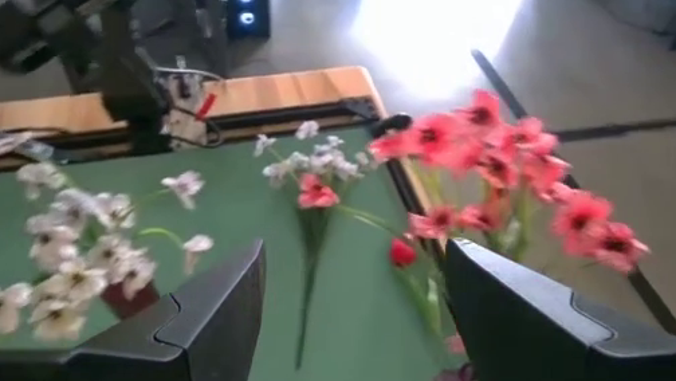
### distance from camera to the spot at pixel [350, 192]?
[A] 1386 millimeters [B] 678 millimeters [C] 332 millimeters
B

### distance from camera to the spot at pixel [381, 81]?
[A] 4928 millimeters [B] 2240 millimeters
B

### Could you estimate how far the spot at pixel [464, 99] is from the camera?
[A] 2216 millimeters [B] 3530 millimeters
A

### What's the distance to the spot at pixel [42, 137] from the camera position?
[A] 432 millimeters [B] 278 millimeters [C] 669 millimeters
C

### Need to know if the spot at pixel [235, 85] is further from the camera than the spot at pixel [219, 144].
[A] No [B] Yes
B

### Need depth of the spot at pixel [570, 118] from the camera.
[A] 2206 millimeters [B] 4845 millimeters
A

### distance from the spot at pixel [381, 81] to the spot at pixel [570, 118]?
[A] 1447 millimeters [B] 433 millimeters [C] 968 millimeters [D] 647 millimeters
C

